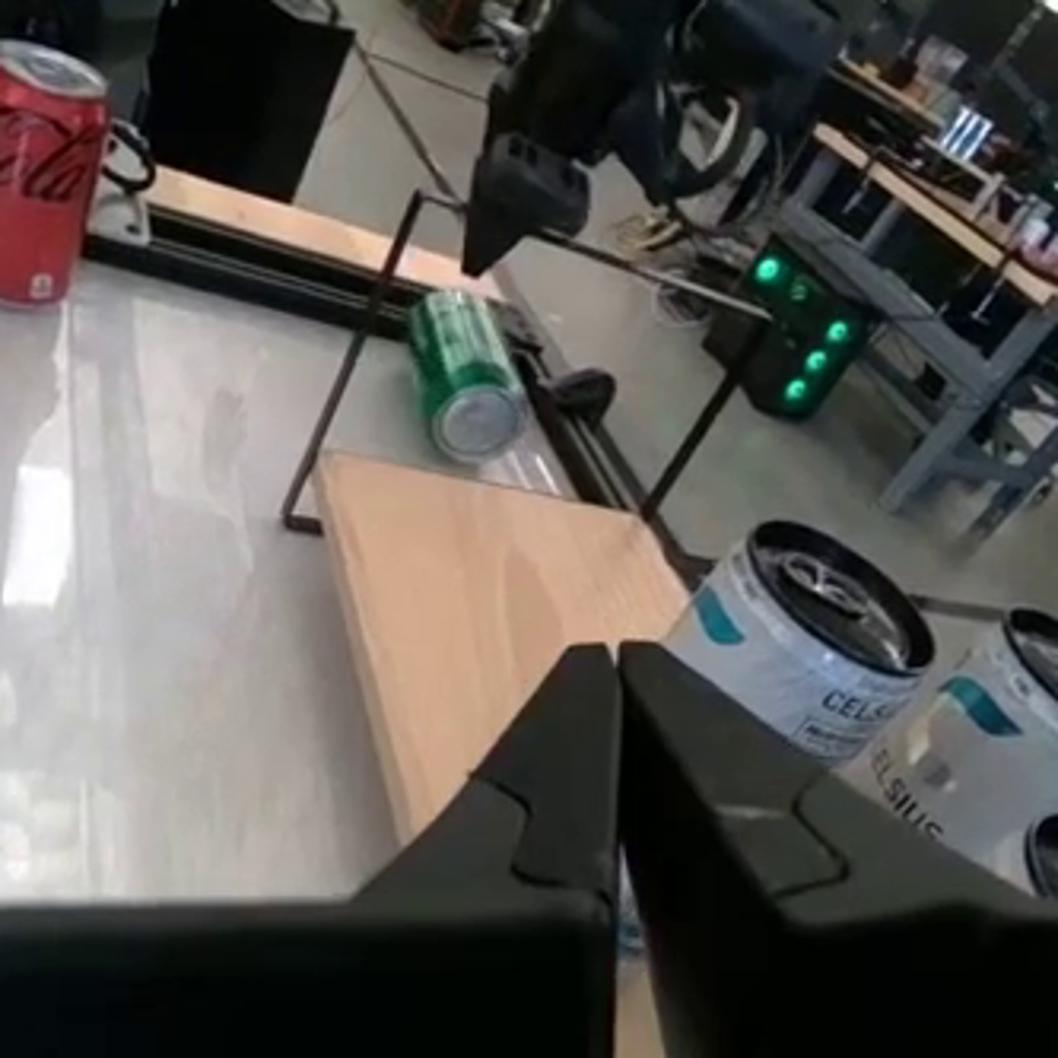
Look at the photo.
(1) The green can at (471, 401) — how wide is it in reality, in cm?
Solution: 5.8cm
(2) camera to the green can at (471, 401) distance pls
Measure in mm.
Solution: 632mm
